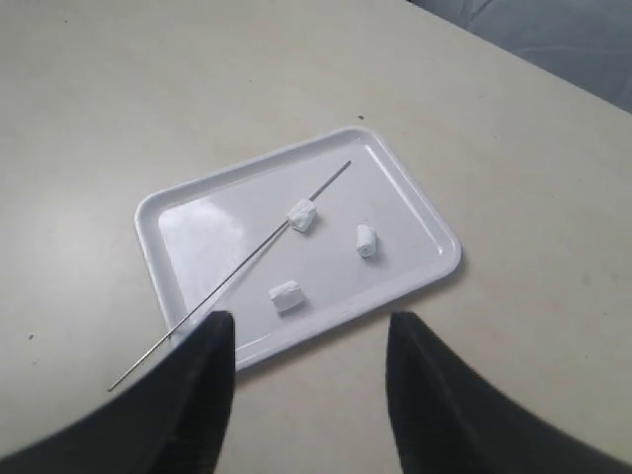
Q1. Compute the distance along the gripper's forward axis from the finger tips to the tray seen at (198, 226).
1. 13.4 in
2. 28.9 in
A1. 1. 13.4 in

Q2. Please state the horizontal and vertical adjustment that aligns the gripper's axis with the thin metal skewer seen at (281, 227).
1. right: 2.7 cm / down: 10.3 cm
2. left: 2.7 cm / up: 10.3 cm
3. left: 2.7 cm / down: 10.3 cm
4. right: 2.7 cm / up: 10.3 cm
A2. 3. left: 2.7 cm / down: 10.3 cm

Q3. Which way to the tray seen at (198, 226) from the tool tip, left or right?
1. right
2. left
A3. 2. left

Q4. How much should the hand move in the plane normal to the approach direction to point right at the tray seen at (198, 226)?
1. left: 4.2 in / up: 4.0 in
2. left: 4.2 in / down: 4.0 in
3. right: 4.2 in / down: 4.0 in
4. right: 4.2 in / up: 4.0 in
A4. 2. left: 4.2 in / down: 4.0 in

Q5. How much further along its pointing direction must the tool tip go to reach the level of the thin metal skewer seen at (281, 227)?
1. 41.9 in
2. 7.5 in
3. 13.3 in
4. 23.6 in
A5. 3. 13.3 in

